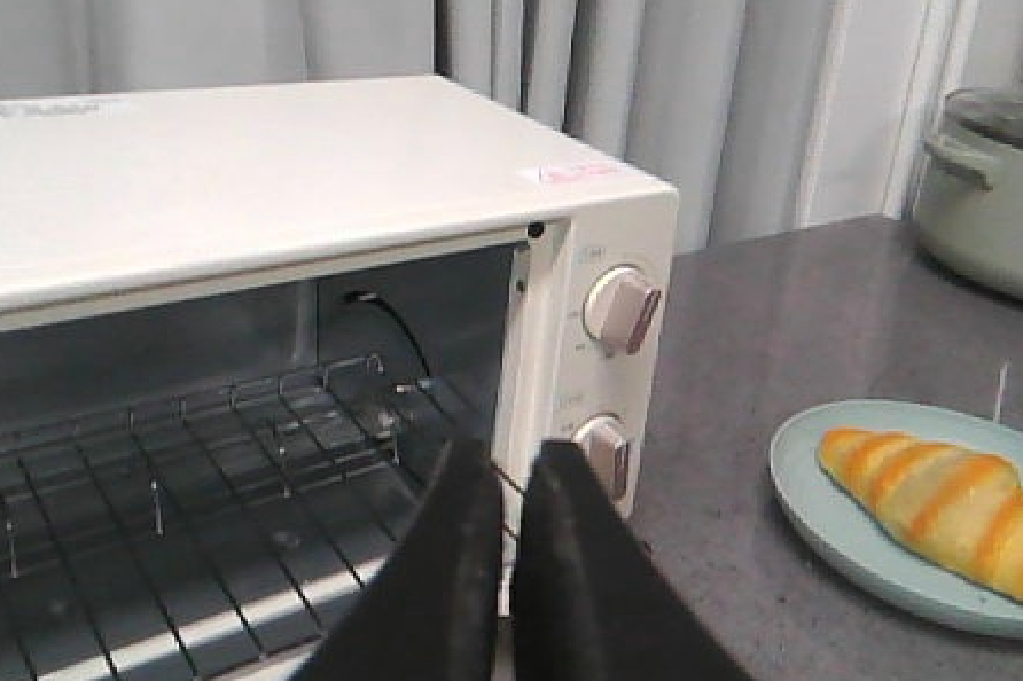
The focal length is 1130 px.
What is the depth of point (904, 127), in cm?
111.0
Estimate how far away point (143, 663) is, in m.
0.419
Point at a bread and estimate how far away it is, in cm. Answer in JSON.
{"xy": [957, 505], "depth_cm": 57.9}
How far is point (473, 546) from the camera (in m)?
0.089
